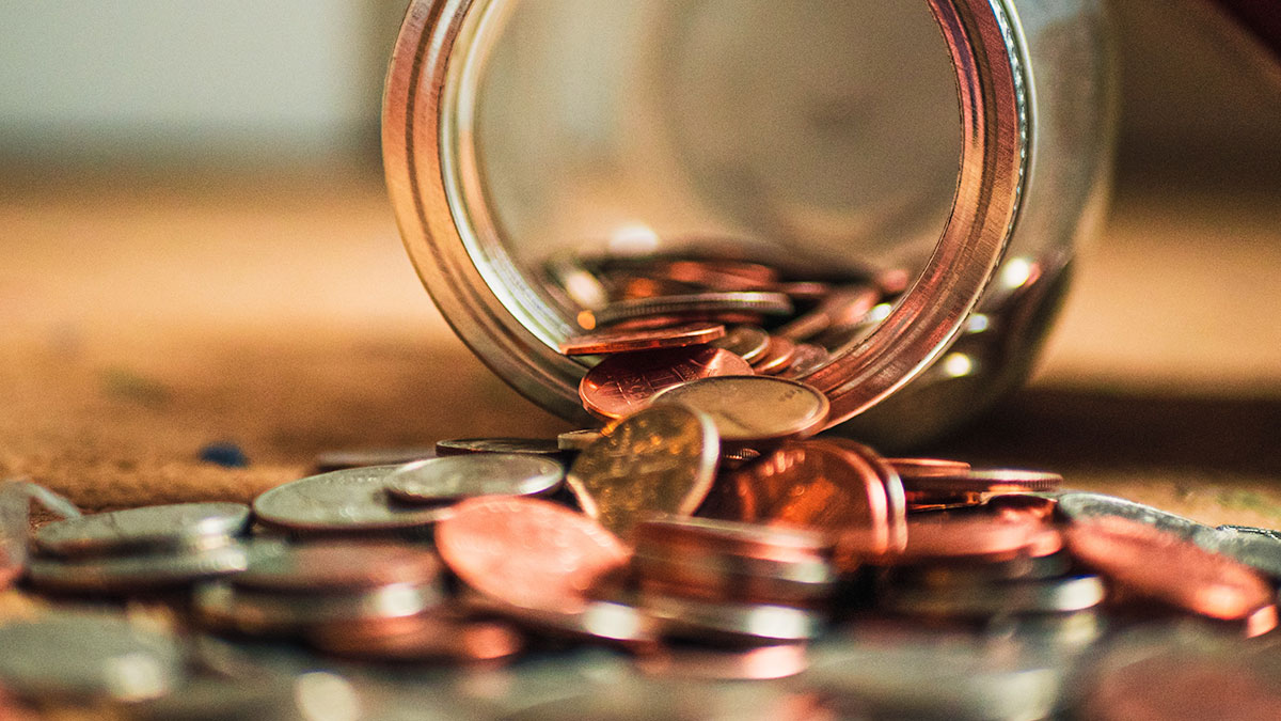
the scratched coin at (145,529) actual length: 21 mm.
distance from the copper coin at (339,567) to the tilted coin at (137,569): 21 mm.
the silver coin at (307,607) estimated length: 22 mm.
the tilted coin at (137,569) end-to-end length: 21 mm.
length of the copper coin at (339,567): 19 mm.
